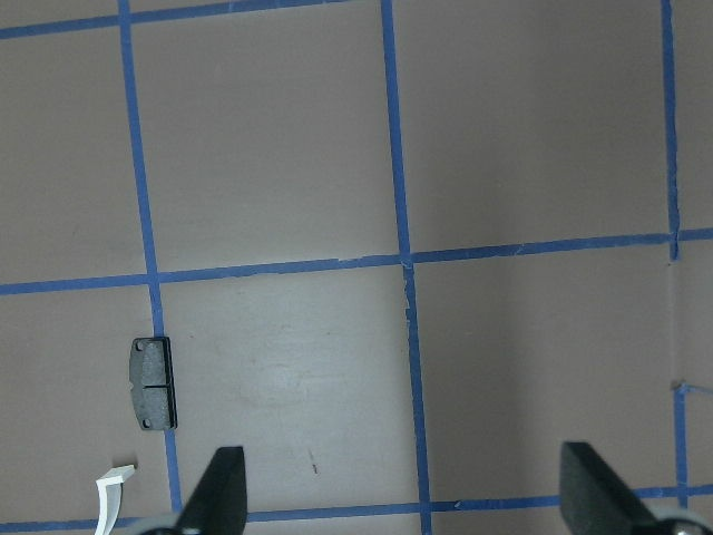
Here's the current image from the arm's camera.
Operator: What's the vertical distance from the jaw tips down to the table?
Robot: 323 millimeters.
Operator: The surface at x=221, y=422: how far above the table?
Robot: 0 millimeters.
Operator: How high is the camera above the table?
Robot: 479 millimeters.
